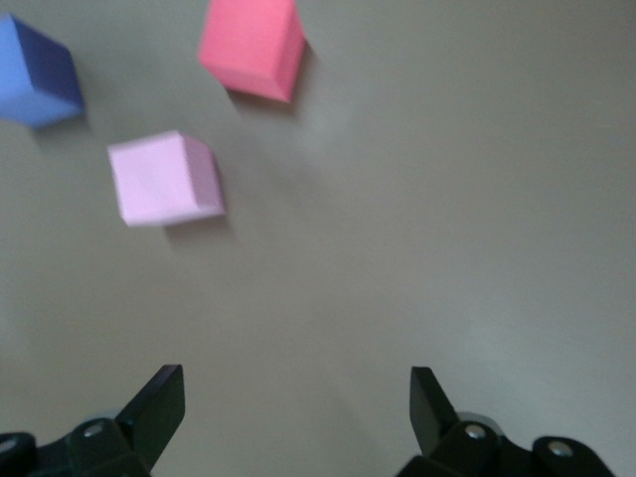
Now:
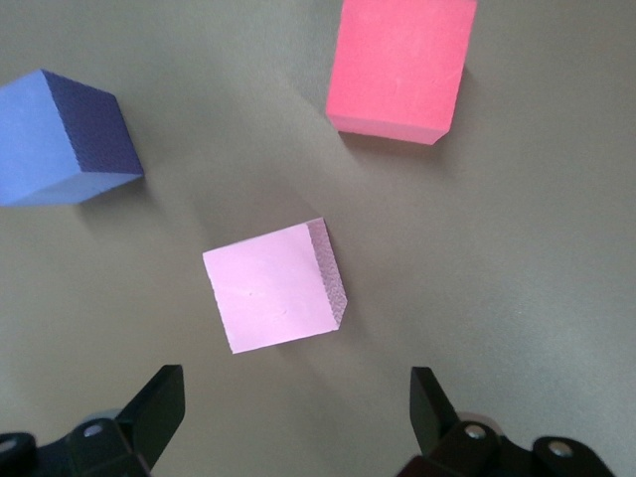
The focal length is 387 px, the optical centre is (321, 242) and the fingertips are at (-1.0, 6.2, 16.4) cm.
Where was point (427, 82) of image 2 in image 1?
[262, 47]
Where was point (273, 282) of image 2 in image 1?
[155, 172]
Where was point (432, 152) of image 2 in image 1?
[290, 110]
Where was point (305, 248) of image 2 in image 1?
[177, 149]
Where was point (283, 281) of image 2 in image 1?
[162, 172]
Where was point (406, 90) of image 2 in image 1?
[249, 52]
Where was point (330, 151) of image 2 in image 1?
[217, 101]
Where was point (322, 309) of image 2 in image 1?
[185, 192]
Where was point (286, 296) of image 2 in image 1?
[163, 182]
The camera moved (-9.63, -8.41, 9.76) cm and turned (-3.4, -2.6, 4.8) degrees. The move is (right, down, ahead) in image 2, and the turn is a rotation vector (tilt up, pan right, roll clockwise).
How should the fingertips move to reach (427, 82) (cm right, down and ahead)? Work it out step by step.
Same point in image 1: (262, 47)
Lens distortion: small
Corrected for the turn = (262, 47) rotated by (3.4, 2.6, -4.8) degrees = (261, 24)
Disparity in x = 261 - 427 = -166 px
Pixels from centre = 261 - 321 = -60 px
Depth = (focal length * move right - pixels from centre * move ahead) / disparity = (387 * (-9.63) - (-60) * 9.76) / (-166) = (-3726.81 - (-585.6)) / (-166) = -3141.21 / (-166) = 18.9 cm
Right of the camera ≈ 5.3 cm
Down from the camera ≈ -7.9 cm
From the fingertips = (right, down, depth) - fingertips = (5.3, -7.9, 18.9) - (-1.0, 6.2, 16.4) = (6.3, -14.1, 2.5) cm
Would closing now pinch that exact spot? no
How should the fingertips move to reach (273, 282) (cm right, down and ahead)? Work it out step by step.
Same point in image 1: (155, 172)
Lens distortion: small
Corrected for the turn = (155, 172) rotated by (3.4, 2.6, -4.8) degrees = (167, 163)
Disparity in y = 163 - 282 = -119 px
Pixels from centre = 163 - 242 = -79 px
Depth = (focal length * move down - pixels from centre * move ahead) / disparity = (387 * (-8.41) - (-79) * 9.76) / (-119) = (-3254.67 - (-771.04)) / (-119) = -2483.63 / (-119) = 20.9 cm
Right of the camera = (x - centre x) * depth / focal length = (273 - 321) * 20.9 / 387 = -2.6 cm
Down from the camera = (y - centre y) * depth / focal length = (282 - 242) * 20.9 / 387 = 2.2 cm
From the fingertips = (right, down, depth) - fingertips = (-2.6, 2.2, 20.9) - (-1.0, 6.2, 16.4) = (-1.6, -4.0, 4.5) cm
Would closing now pinch that exact spot? no
